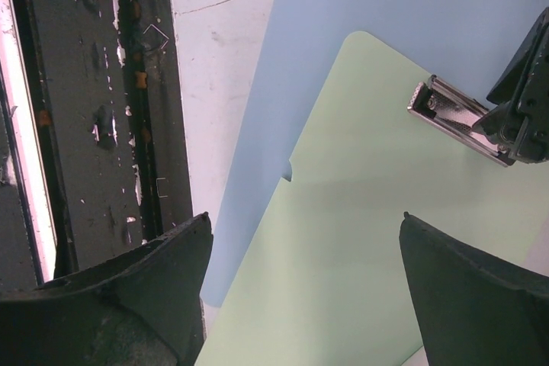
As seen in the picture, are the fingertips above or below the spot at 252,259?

above

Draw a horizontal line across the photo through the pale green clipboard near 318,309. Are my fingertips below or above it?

above

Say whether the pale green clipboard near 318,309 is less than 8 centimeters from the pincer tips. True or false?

false

